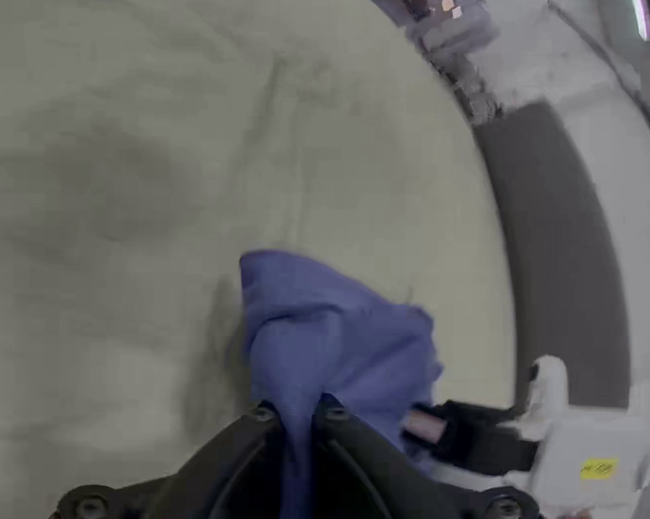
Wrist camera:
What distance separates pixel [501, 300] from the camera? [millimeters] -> 753 mm.
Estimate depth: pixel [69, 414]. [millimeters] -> 84 mm.
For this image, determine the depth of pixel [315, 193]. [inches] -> 10 in.
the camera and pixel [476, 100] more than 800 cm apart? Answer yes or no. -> No.
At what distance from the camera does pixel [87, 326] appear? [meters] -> 0.11 m.
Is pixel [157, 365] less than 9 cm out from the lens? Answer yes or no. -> No.
